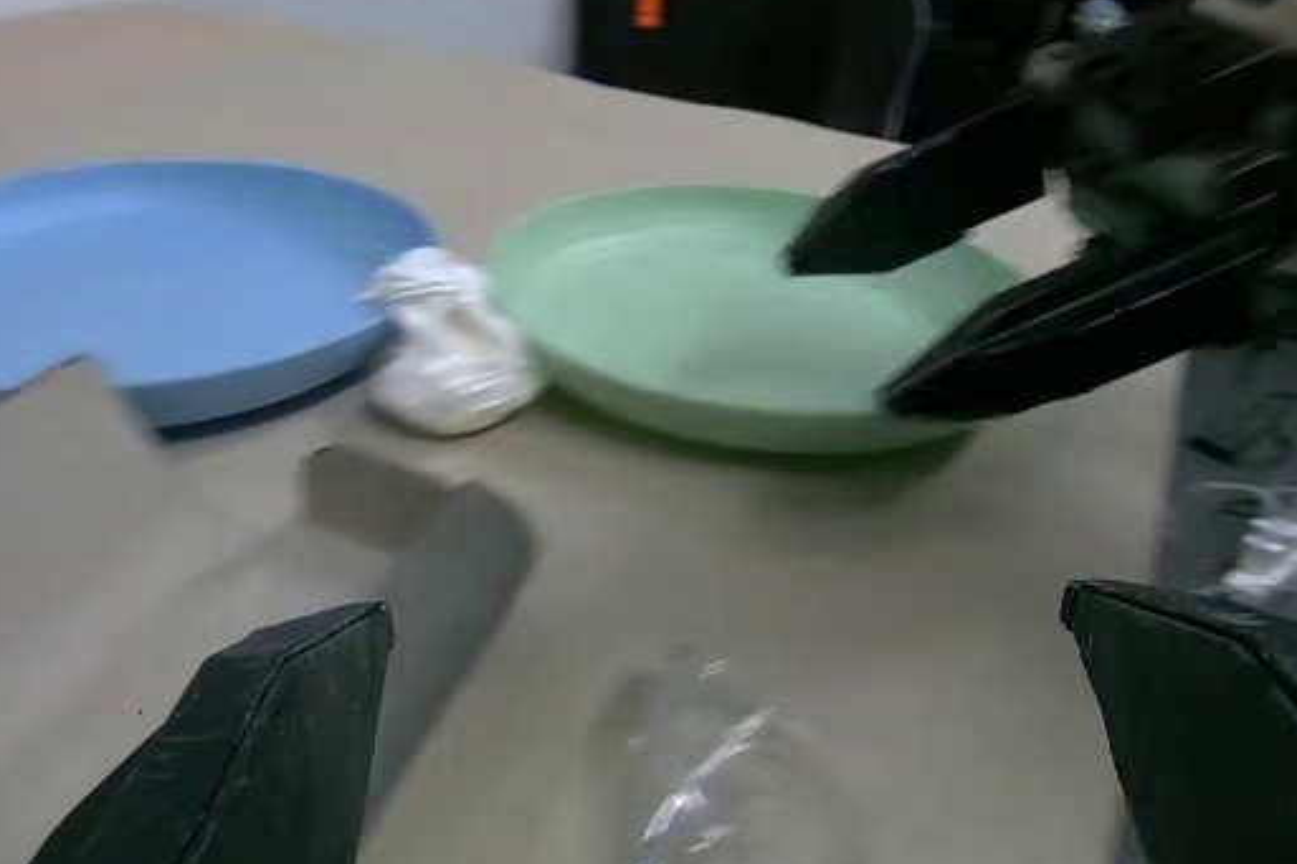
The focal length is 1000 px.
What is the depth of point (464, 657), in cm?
19.4
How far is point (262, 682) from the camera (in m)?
0.07
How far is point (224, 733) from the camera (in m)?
0.07
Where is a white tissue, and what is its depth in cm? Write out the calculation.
Position in the image: (462, 373)
Opposite edges: (383, 271), (484, 426)
Span in pixels = sqrt((484 - 383)^2 + (426 - 271)^2) = 185 px
Physical span: about 5.8 cm
Depth = focal length * physical span / span in pixels = 1000 * 5.8 / 185 = 31.4 cm
